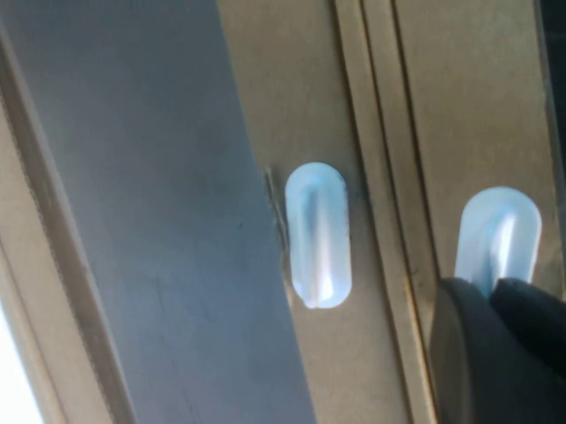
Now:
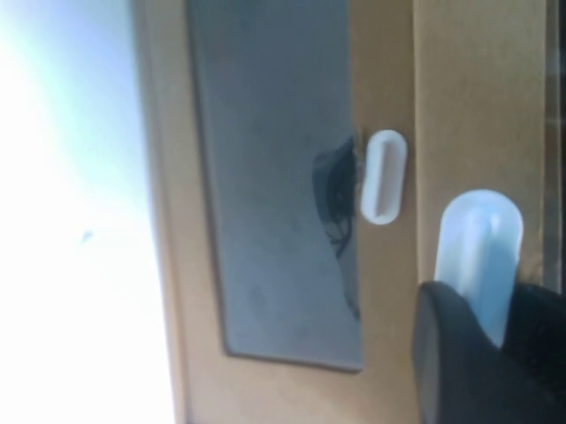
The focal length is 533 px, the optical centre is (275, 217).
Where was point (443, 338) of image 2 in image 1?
on the gripper
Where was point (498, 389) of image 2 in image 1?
on the gripper
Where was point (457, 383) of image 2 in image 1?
on the gripper
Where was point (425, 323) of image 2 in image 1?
on the gripper
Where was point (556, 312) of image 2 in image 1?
on the gripper
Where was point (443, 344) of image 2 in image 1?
on the gripper
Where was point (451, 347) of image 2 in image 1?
on the gripper
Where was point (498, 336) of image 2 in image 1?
on the gripper
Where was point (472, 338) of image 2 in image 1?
on the gripper
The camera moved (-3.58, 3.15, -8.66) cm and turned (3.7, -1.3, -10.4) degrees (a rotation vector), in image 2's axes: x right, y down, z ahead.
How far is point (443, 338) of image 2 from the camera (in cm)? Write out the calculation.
Match in image 1: it moves with the camera, so can't triangulate
Depth by eye ≈ 9.0 cm
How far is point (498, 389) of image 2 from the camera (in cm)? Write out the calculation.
Match in image 1: it moves with the camera, so can't triangulate
Depth by eye ≈ 7.3 cm
